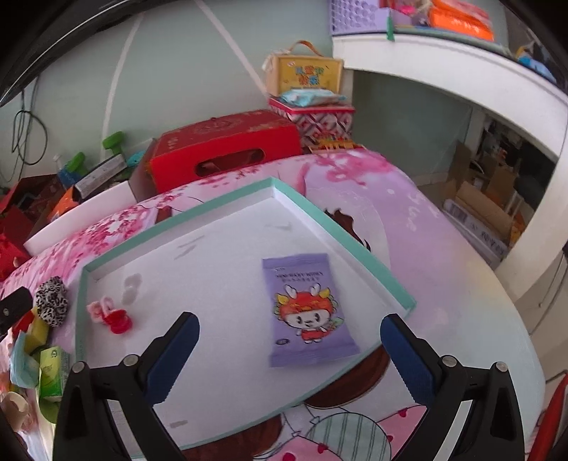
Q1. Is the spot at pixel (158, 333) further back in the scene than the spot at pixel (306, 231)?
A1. no

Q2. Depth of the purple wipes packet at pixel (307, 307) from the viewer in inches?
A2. Depth: 6.4 inches.

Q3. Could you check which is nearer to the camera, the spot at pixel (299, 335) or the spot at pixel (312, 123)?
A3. The spot at pixel (299, 335), it seems.

